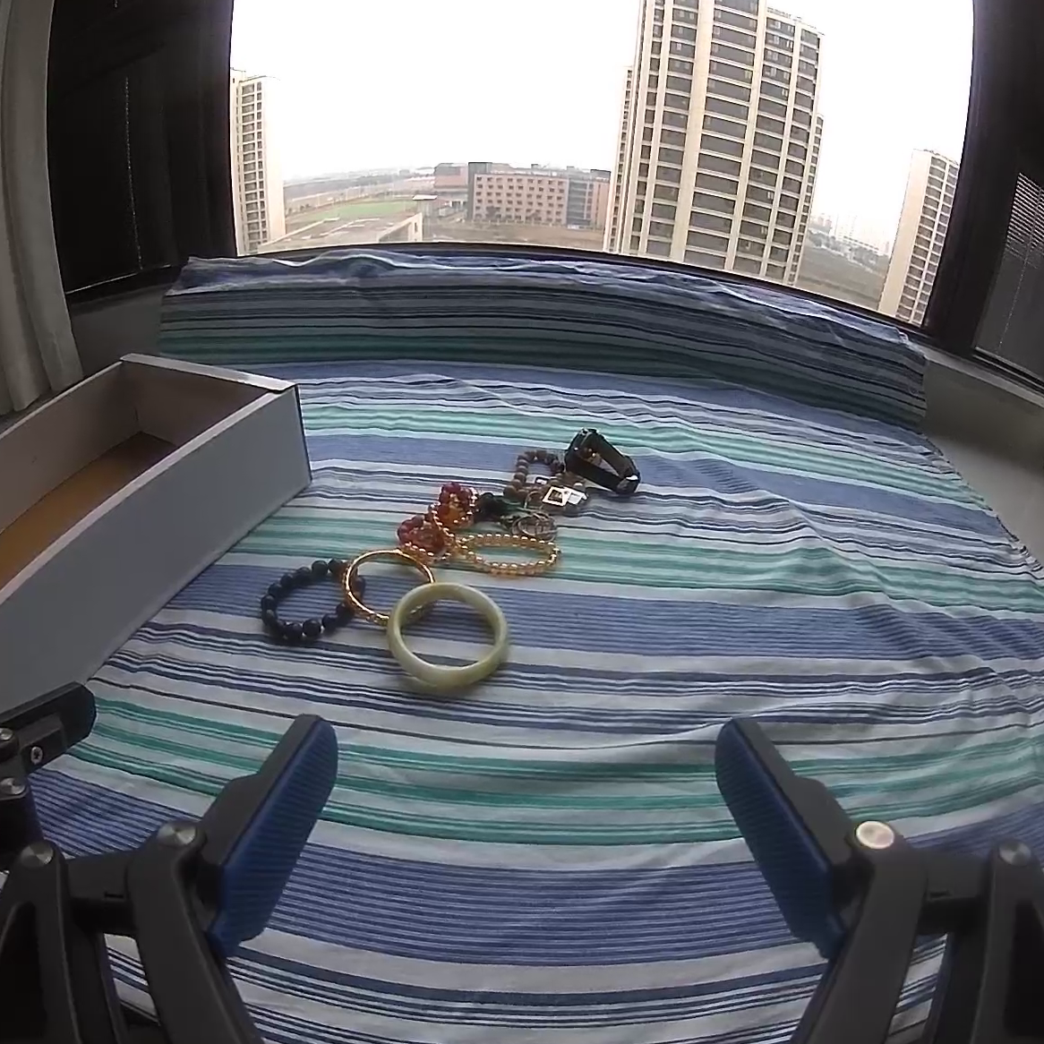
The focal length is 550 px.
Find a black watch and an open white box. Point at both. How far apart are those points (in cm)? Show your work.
Black watch: at (603, 462), depth ≈ 50.5 cm
Open white box: at (111, 537), depth ≈ 29.2 cm
Difference in the image plane ≈ 35.8 cm
Depth difference = 50.5 − 29.2 = 21.3 cm
Straight-line distance = √(difference in the image plane² + depth difference²) = √(35.8² + 21.3²) = 41.7 cm
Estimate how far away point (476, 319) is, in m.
0.68
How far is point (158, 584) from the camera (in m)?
0.35
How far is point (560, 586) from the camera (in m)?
0.40
